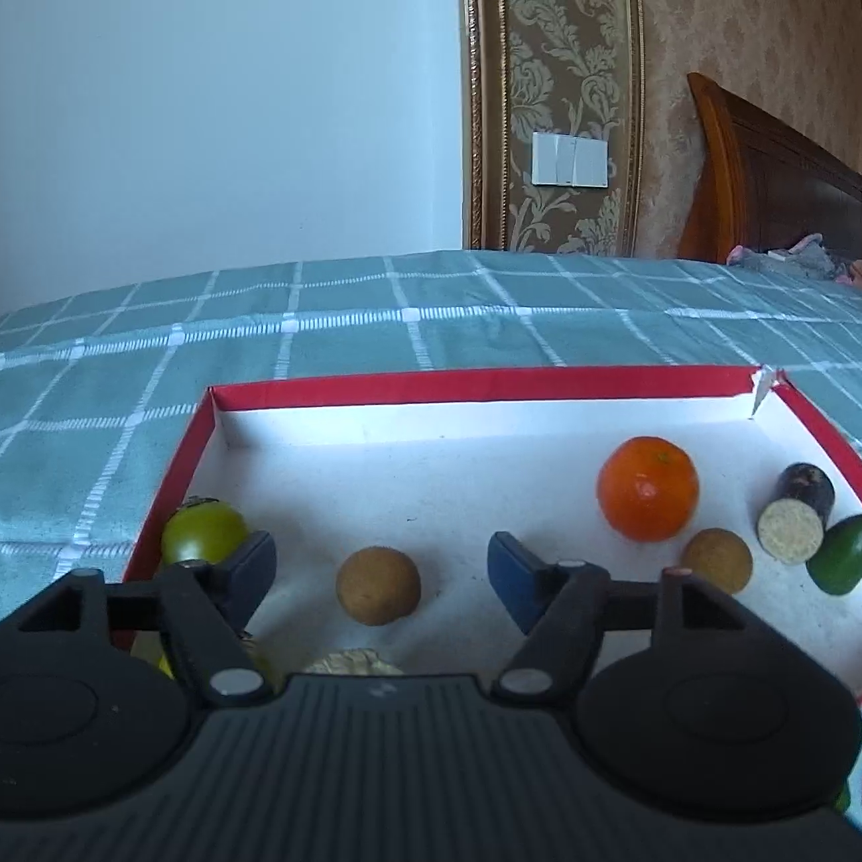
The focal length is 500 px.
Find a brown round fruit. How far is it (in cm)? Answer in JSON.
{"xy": [378, 586], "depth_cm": 14.4}
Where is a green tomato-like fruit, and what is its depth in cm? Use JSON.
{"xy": [202, 530], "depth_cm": 15.3}
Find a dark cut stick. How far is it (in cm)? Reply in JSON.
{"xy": [796, 514], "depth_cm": 14.6}
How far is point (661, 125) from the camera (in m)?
0.783
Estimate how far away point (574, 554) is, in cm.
17.5
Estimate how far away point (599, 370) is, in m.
0.228
